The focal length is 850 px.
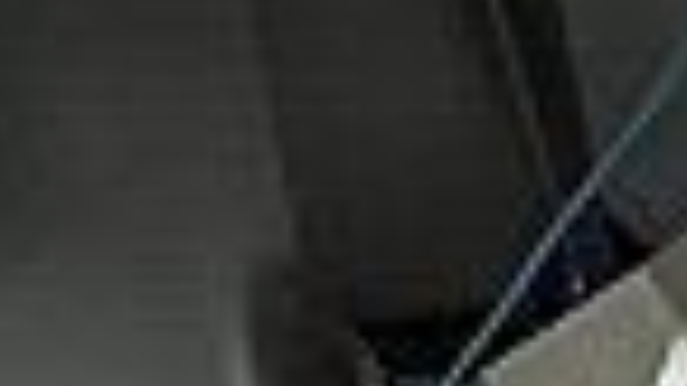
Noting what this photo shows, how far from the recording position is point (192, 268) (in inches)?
13.53

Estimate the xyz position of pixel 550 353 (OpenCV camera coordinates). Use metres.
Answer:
(0.071, 0.056, 0.305)

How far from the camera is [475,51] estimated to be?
1.673 ft

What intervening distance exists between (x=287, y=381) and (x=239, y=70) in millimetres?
135

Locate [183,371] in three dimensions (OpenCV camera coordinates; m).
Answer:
(-0.064, 0.072, 0.333)

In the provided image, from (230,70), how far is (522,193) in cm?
20.1

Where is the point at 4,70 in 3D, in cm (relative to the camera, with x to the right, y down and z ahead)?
(-13.3, -4.8, 32.6)

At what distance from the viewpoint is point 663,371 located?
283mm

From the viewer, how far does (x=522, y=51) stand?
51.5 cm

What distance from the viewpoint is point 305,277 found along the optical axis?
363mm

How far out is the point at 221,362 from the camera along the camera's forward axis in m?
0.340

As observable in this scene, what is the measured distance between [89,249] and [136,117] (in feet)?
0.192

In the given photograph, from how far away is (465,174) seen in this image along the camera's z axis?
48.1 cm

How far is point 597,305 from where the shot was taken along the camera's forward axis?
0.300m

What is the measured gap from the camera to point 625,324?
0.293 metres

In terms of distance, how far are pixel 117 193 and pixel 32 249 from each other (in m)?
0.041

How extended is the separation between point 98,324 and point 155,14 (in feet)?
0.437
